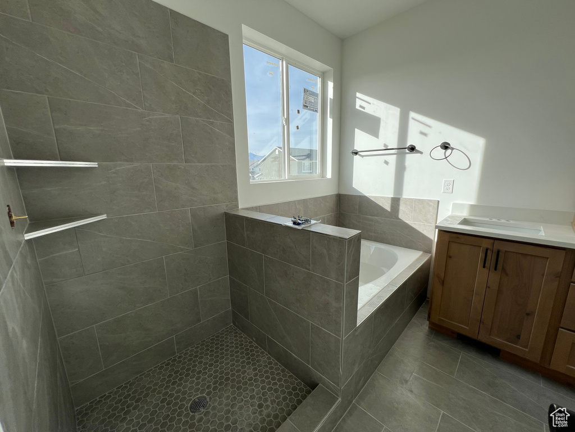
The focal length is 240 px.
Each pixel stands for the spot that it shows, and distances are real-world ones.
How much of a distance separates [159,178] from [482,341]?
98.1 inches

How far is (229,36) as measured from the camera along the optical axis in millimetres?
1720

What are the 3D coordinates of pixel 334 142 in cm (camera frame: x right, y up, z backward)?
(56, 87, -279)

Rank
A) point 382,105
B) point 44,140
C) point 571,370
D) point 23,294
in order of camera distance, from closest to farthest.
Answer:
point 23,294
point 44,140
point 571,370
point 382,105

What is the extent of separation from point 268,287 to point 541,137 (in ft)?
7.42

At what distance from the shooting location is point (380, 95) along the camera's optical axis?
2447mm

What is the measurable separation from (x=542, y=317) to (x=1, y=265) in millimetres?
2444

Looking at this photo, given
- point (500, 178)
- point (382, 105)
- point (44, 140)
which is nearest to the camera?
point (44, 140)

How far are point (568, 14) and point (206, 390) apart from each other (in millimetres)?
3354

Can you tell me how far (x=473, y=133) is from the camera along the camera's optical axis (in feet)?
6.51

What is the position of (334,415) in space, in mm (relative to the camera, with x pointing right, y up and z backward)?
(255, -1069, -1263)

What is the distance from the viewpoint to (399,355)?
68.1 inches

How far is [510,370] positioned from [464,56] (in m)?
2.38

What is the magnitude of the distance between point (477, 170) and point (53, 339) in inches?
120

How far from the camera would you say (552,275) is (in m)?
1.37

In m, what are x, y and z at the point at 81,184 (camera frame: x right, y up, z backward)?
(-1.10, 0.17, -1.25)

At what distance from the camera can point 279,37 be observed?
2.03m

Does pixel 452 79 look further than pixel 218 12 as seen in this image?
Yes

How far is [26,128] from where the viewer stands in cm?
109

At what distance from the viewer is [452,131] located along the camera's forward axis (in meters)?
2.08

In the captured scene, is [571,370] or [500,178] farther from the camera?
[500,178]

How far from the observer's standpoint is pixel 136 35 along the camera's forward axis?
1.34 metres
